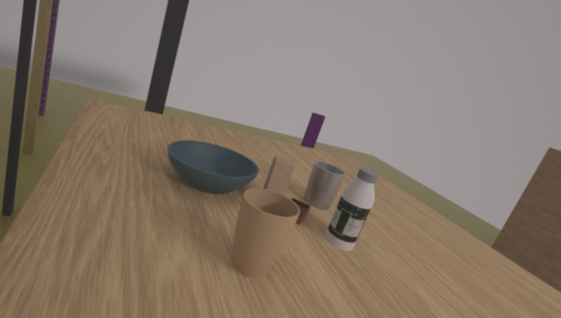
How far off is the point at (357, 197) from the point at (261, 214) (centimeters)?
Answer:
20.0 centimeters
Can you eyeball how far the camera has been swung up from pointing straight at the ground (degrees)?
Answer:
75 degrees
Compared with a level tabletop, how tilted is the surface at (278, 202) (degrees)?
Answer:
89 degrees
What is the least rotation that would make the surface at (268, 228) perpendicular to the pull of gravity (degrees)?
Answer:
87 degrees
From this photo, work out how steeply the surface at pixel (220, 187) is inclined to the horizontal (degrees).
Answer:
52 degrees
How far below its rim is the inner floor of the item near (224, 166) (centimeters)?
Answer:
4.2 centimeters
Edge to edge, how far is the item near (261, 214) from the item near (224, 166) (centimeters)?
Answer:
11.8 centimeters
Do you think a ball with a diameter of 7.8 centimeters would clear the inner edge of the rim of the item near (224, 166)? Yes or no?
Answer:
Yes
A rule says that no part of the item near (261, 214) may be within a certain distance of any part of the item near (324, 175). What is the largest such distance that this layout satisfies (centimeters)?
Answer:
23.0 centimeters
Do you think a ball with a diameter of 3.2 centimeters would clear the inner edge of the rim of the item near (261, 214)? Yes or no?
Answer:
Yes
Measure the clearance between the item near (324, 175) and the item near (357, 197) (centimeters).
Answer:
8.3 centimeters
